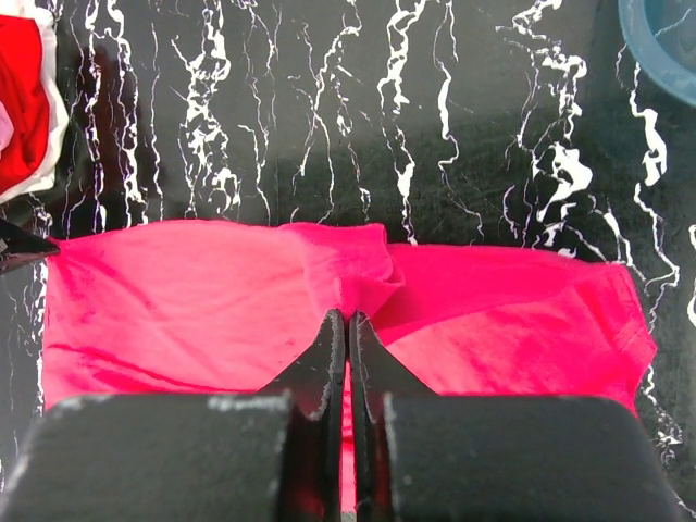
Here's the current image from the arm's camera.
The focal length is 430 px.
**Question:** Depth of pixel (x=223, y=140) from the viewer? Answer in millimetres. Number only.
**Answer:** 433

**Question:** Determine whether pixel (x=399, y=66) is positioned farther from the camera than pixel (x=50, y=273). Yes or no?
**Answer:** no

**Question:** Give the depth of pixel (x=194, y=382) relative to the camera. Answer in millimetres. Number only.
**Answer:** 442

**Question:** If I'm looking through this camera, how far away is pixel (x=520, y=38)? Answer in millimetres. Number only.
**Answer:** 325

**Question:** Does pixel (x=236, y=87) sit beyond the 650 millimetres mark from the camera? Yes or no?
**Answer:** no

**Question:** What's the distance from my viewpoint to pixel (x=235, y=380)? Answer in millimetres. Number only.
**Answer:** 423

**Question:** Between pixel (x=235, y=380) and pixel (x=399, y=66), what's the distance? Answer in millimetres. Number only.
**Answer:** 330

